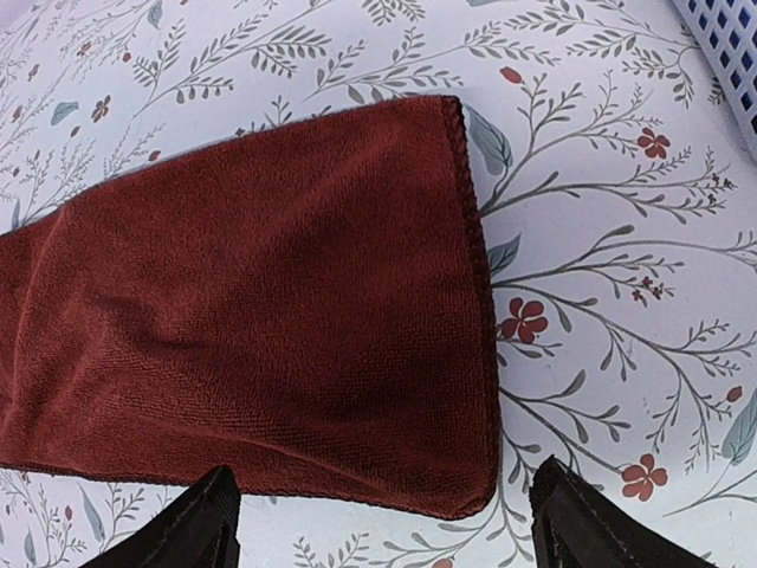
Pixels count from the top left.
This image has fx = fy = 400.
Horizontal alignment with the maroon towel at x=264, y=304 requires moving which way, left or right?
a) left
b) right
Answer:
a
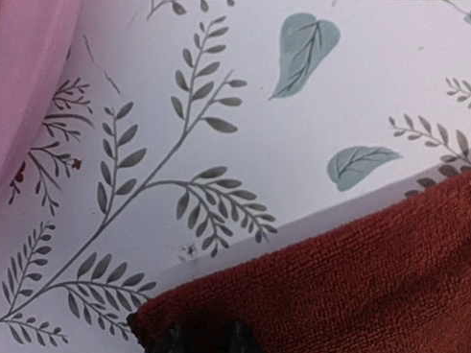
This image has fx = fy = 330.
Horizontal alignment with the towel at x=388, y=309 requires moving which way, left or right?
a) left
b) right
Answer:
b
